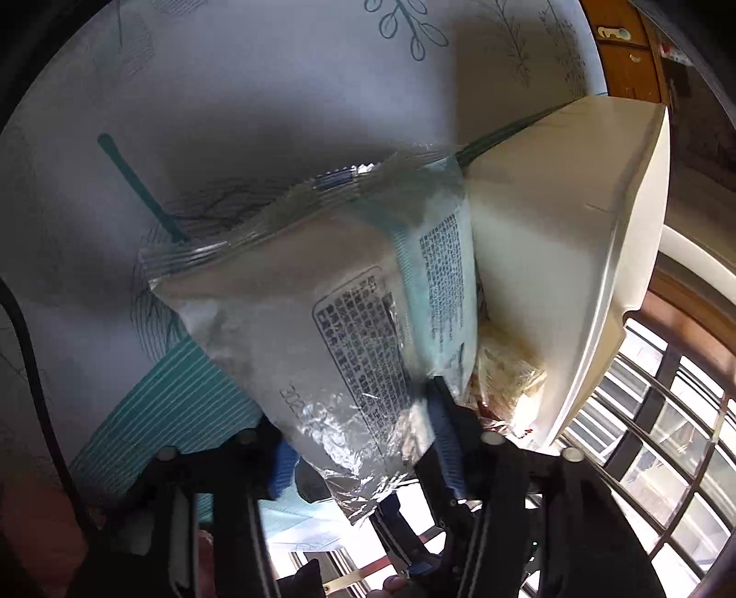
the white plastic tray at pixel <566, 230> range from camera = 8.0 centimeters
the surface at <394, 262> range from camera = 8.3 centimeters
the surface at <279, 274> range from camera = 6.3 centimeters
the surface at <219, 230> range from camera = 8.9 centimeters
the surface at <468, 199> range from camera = 12.3 centimeters
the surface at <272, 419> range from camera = 7.1 centimeters
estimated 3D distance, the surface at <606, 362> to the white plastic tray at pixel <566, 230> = 32.5 centimeters
